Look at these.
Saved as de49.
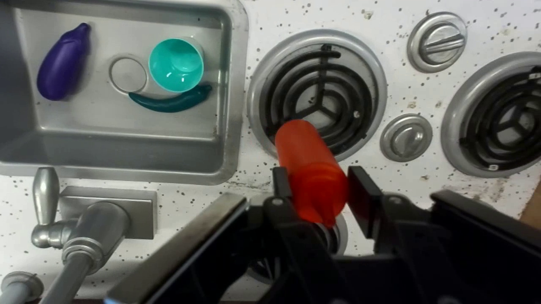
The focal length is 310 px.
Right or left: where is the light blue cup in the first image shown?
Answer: left
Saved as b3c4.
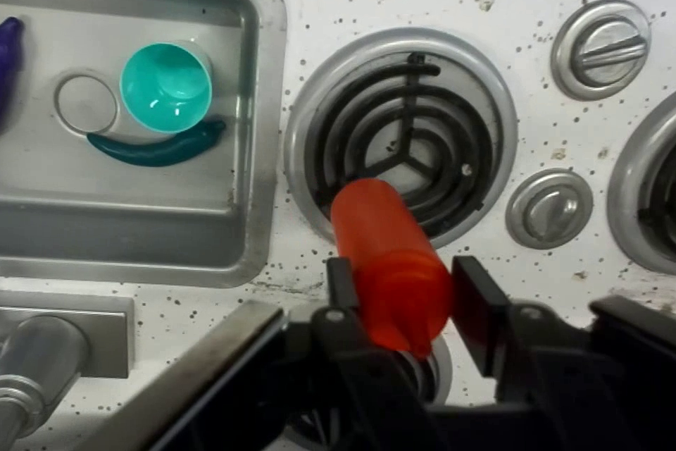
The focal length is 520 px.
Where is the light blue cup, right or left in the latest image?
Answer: left
